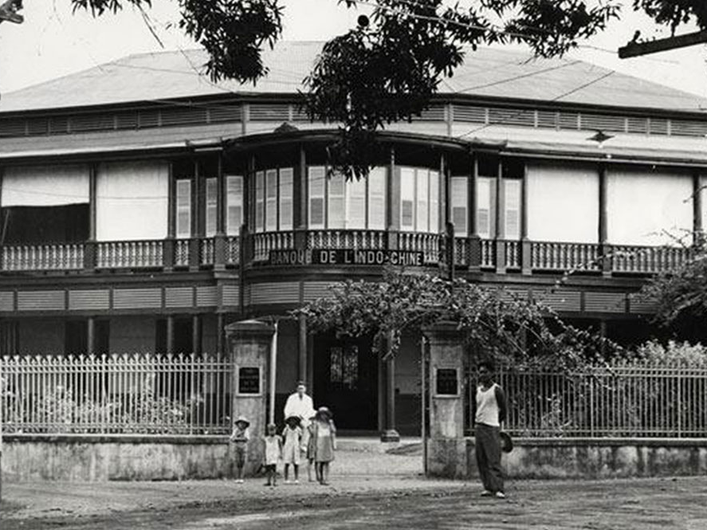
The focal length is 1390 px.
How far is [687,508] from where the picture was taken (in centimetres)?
1470

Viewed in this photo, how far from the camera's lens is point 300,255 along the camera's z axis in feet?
88.6

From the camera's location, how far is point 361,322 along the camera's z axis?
70.2 feet

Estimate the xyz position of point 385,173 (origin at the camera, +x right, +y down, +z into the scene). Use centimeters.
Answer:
(62, -179, 2714)

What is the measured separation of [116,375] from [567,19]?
10.4 metres

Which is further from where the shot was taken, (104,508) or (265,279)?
(265,279)

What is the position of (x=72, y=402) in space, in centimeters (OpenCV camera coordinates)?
(-387, 190, 1903)

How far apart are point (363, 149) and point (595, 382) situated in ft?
29.7

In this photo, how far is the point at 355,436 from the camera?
27284 mm

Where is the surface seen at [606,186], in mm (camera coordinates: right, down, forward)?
(5401, -1687, 29744)

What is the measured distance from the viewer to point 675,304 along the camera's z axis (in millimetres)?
27397

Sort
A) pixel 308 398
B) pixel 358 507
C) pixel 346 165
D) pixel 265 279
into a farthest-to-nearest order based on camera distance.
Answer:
1. pixel 265 279
2. pixel 308 398
3. pixel 358 507
4. pixel 346 165

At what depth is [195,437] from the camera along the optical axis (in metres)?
18.6

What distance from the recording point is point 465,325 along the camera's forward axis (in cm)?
1929

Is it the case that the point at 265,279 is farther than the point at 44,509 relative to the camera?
Yes

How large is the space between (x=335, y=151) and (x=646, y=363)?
9406mm

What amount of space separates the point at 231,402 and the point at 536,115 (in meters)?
14.0

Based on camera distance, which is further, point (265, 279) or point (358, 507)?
point (265, 279)

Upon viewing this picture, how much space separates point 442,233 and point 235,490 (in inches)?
467

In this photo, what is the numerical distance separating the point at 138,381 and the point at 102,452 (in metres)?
1.07

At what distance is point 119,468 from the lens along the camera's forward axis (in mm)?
18757

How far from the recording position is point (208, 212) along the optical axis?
29197mm

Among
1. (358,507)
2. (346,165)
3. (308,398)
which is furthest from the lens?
(308,398)
